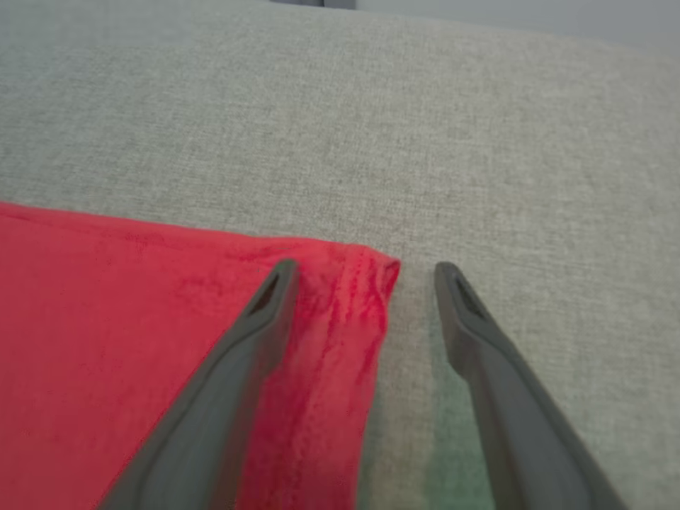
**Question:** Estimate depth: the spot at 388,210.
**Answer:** 11.9 centimetres

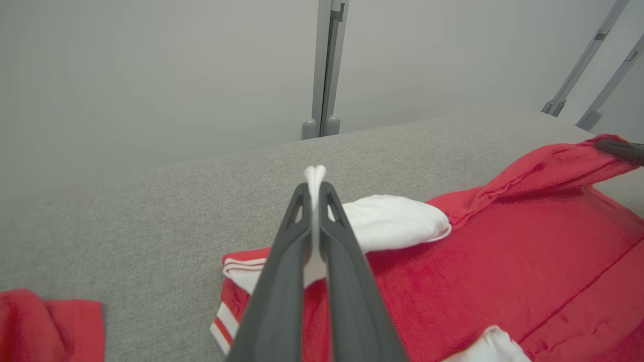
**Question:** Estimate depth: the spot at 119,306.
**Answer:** 16.7 centimetres

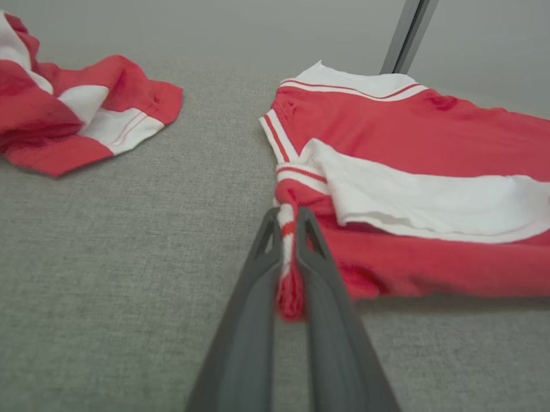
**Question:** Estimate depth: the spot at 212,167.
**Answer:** 18.4 centimetres

